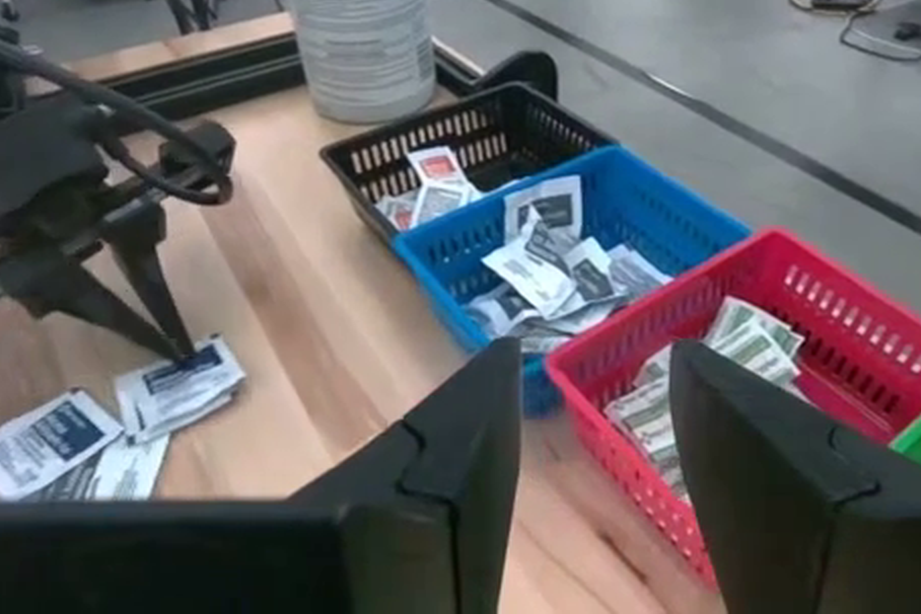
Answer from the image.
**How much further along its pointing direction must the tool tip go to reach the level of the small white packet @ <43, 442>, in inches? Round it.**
around 6 in

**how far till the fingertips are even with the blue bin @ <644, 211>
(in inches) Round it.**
around 11 in

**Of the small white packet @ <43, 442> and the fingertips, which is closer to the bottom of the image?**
the small white packet @ <43, 442>

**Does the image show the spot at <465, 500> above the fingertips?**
no

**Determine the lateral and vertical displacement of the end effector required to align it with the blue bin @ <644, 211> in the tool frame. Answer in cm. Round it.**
right by 5 cm, down by 6 cm

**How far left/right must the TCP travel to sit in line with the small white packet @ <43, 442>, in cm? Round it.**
left by 24 cm

